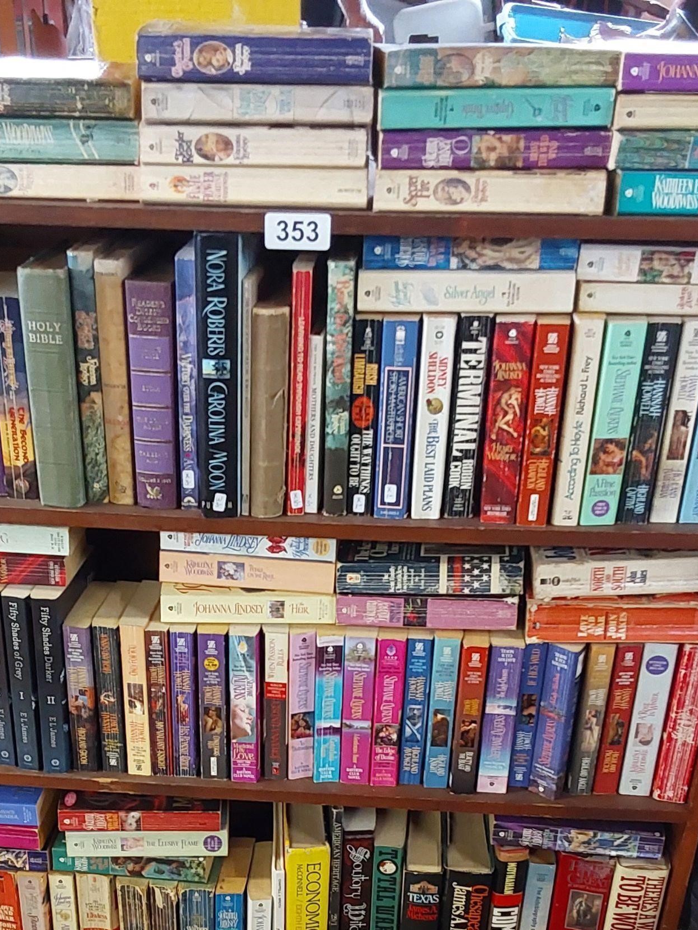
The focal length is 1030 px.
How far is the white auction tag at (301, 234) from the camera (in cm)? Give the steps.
Endpoints: (263, 230), (331, 232)
True size ≈ 7.4 cm
Size in pixels = √((331 - 263)² + (232 - 230)²) = 68 px
Distance = focal length · true size / size in pixels = 1030 · 7.4 / 68 = 112.1 cm
